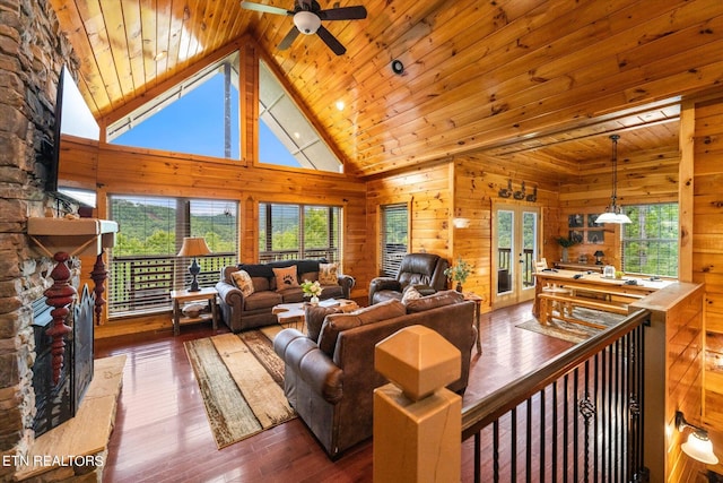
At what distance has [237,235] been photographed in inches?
223

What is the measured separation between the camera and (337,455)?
208 cm

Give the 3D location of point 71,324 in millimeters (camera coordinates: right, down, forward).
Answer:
(-2026, 577, 2100)

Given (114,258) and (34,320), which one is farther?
(114,258)

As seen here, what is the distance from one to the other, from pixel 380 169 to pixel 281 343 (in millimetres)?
4628

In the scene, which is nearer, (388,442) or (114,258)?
(388,442)

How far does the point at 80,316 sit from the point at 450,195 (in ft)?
16.5

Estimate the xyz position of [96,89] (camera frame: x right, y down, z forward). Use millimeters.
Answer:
(-3462, -1978, 3924)

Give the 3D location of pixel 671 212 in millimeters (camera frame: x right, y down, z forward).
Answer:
(6212, -588, 6016)

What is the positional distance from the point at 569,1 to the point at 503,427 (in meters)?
3.65

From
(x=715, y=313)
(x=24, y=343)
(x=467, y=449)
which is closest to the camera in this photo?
(x=24, y=343)

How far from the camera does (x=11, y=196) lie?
5.58 ft

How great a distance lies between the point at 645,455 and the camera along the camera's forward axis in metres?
2.08

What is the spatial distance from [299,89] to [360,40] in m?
2.10

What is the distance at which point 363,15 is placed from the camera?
9.91 feet

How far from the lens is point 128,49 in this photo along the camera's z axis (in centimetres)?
361

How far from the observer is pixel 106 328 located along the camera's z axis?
177 inches

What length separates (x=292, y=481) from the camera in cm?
192

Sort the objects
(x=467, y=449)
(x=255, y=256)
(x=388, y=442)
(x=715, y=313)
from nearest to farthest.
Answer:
(x=388, y=442) < (x=467, y=449) < (x=715, y=313) < (x=255, y=256)

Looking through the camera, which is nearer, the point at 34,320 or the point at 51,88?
the point at 34,320

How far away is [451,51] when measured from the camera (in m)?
3.55

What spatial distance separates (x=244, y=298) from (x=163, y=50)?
363cm

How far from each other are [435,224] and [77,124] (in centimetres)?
493
